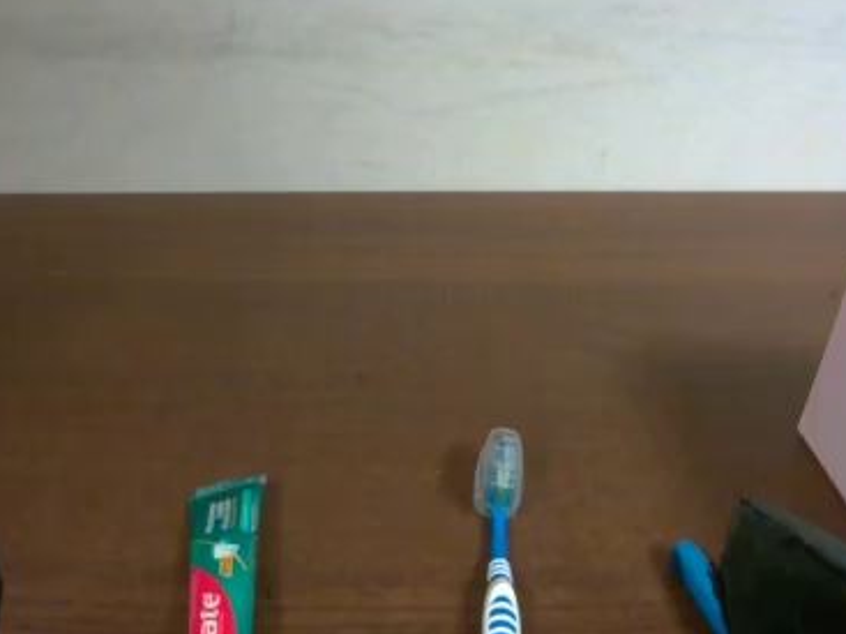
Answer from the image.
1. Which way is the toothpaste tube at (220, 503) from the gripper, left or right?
Left
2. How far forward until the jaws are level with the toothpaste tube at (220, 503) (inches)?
6.7 inches
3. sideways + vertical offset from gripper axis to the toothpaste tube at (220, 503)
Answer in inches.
Left: 2.4 inches and down: 6.0 inches
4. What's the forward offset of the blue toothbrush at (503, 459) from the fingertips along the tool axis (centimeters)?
18.4 centimeters
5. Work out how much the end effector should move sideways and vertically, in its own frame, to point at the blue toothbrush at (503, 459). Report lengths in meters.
Right: 0.061 meters and down: 0.139 meters
